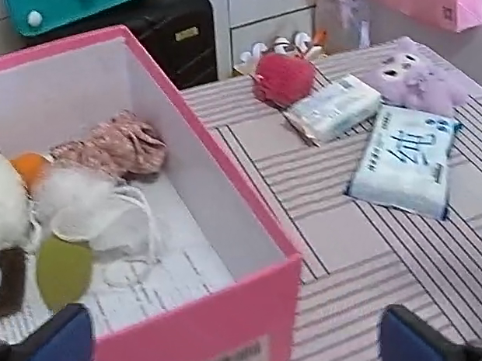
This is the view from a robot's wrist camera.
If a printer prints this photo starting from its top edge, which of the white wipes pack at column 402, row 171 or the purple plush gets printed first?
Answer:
The purple plush.
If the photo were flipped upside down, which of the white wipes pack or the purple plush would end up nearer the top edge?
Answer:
The white wipes pack.
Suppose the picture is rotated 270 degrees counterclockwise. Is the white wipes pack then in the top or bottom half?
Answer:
Bottom.
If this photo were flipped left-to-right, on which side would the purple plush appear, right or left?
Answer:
Left.
